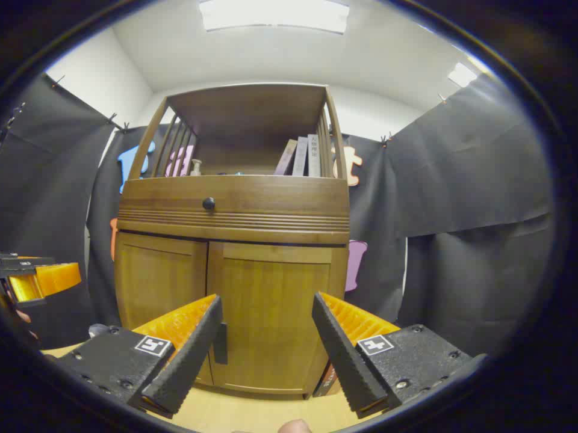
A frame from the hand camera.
Tell me which of the spot at pixel (313, 77) and the spot at pixel (411, 302) sits nearer to the lens.
Options: the spot at pixel (411, 302) | the spot at pixel (313, 77)
the spot at pixel (411, 302)
Tell me the distance from the viewpoint to the spot at pixel (384, 213).
Options: 112cm | 213cm
112cm
Measure how much further back the spot at pixel (377, 299) is relative to the spot at pixel (155, 257).
Options: 66cm | 46cm
66cm
Guess how far the spot at pixel (348, 112) is from the lens.
Options: 285cm | 138cm
138cm
